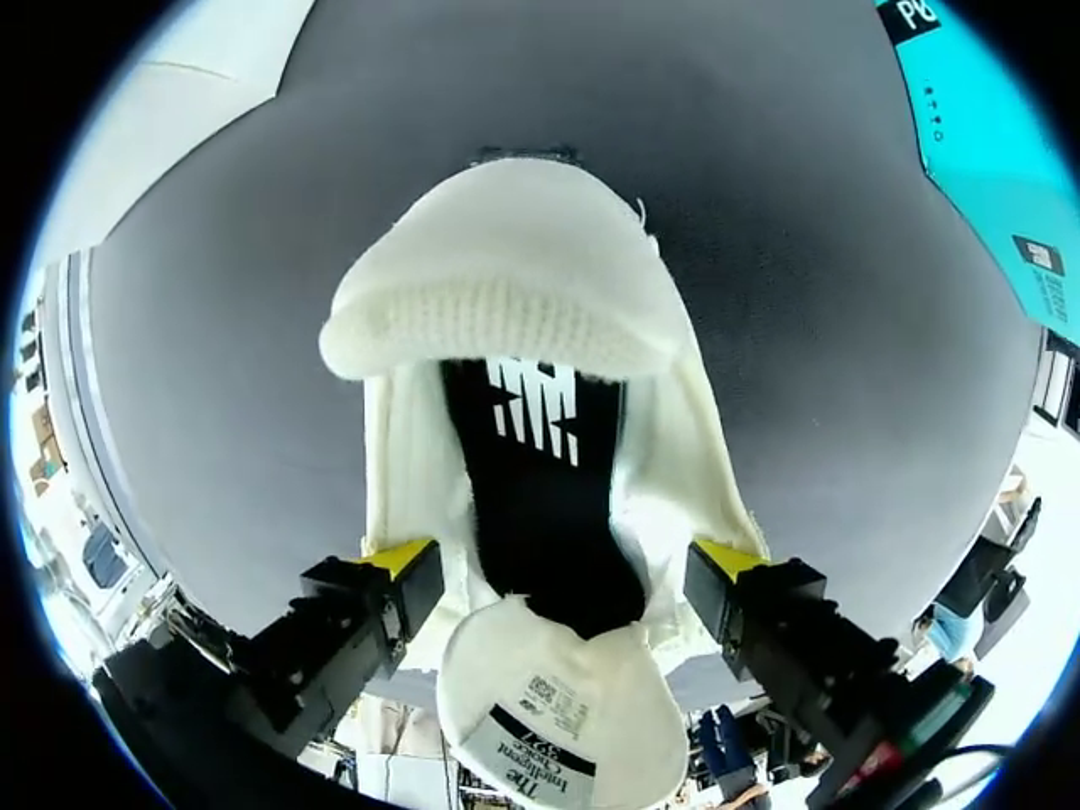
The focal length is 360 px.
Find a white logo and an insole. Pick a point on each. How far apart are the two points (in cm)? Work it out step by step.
White logo: pixel (542, 387), depth ≈ 11.8 cm
Insole: pixel (534, 422), depth ≈ 12.4 cm
Offset in the image plane ≈ 1.2 cm
Depth offset = 12.4 − 11.8 = 0.6 cm
Distance = √(offset in the image plane² + depth offset²) = √(1.2² + 0.6²) = 1.3 cm
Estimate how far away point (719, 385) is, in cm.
15.8
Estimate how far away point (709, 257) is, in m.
0.13
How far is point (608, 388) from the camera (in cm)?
11.8
